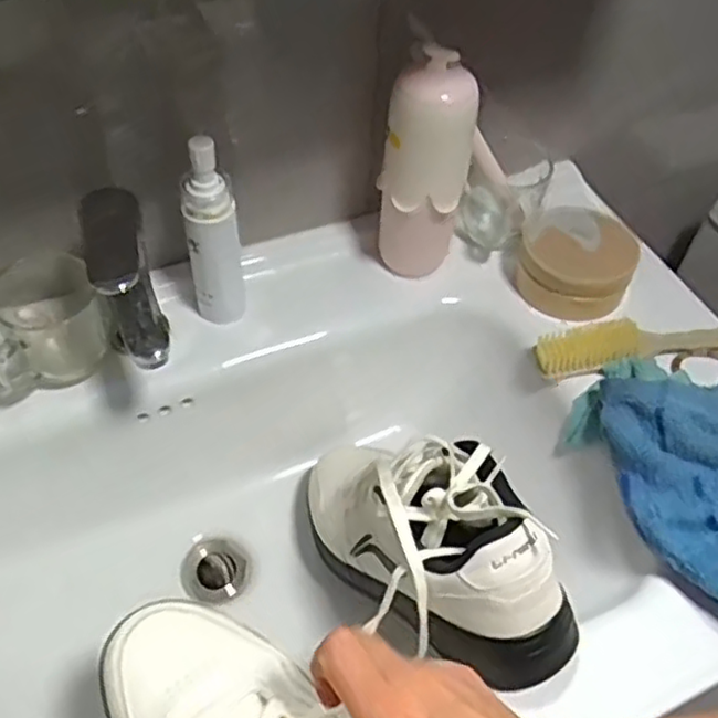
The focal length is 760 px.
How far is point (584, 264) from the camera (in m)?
0.69
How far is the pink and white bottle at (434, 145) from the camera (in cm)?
66.6
